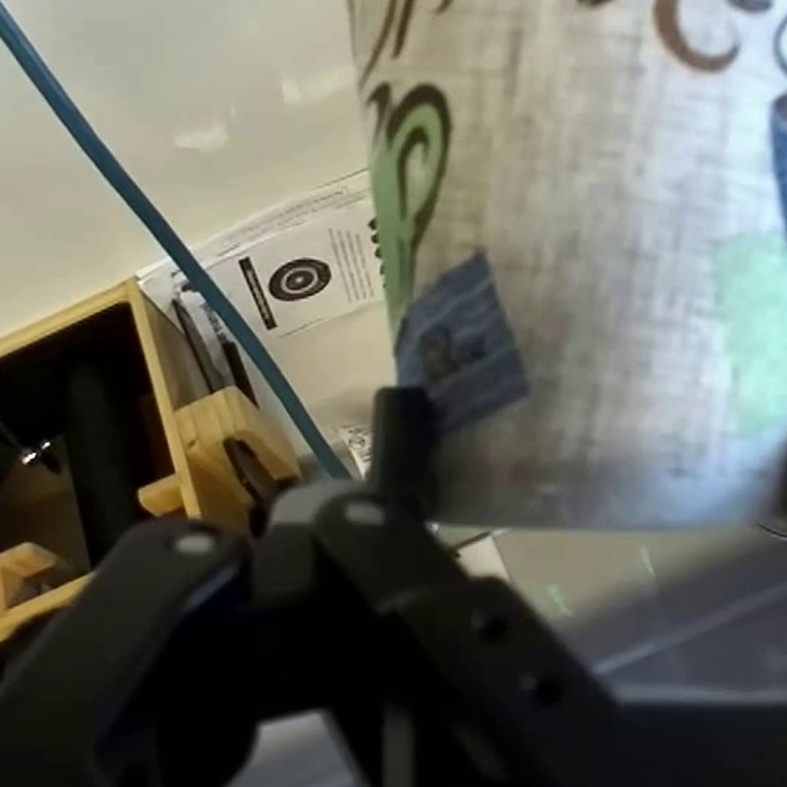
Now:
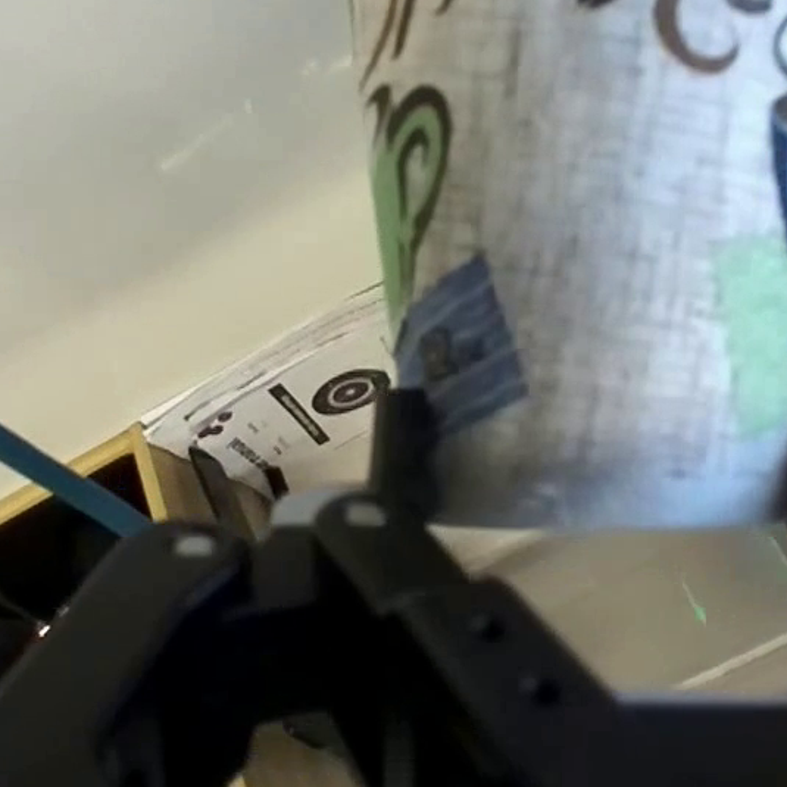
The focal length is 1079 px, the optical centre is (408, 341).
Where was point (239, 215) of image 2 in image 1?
[242, 98]
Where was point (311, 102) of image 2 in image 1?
[307, 13]
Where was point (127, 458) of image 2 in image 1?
[123, 306]
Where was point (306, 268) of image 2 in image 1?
[283, 156]
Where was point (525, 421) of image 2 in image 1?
moved
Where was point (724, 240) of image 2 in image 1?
moved
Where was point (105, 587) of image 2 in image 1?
on the gripper
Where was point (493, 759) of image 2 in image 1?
on the gripper
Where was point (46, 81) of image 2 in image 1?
out of view
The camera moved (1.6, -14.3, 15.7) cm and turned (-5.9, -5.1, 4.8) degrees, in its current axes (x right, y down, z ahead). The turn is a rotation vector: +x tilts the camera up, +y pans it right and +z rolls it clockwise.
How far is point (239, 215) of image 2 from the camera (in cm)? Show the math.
In image 1: (242, 98)
Lens distortion: small
With the camera's turn undone = (242, 98) rotated by (5.9, 5.1, -4.8) degrees = (311, -7)
Disparity in y = -7 - 215 = -222 px
Pixels from centre = -7 - 341 = -348 px
Depth = (focal length · move down - pixels from centre · move ahead) / disparity = (1079 · (-14.3) - (-348) · 15.7) / (-222) = (-15429.7 - (-5463.6)) / (-222) = -9966.1 / (-222) = 44.9 cm
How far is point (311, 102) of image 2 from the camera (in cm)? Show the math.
In image 1: (307, 13)
Lens distortion: small
With the camera's turn undone = (307, 13) rotated by (5.9, 5.1, -4.8) degrees = (369, -104)
Disparity in y = -104 - 102 = -206 px
Pixels from centre = -104 - 341 = -445 px
Depth = (focal length · move down - pixels from centre · move ahead) / disparity = (1079 · (-14.3) - (-445) · 15.7) / (-206) = (-15429.7 - (-6986.5)) / (-206) = -8443.2 / (-206) = 41.0 cm
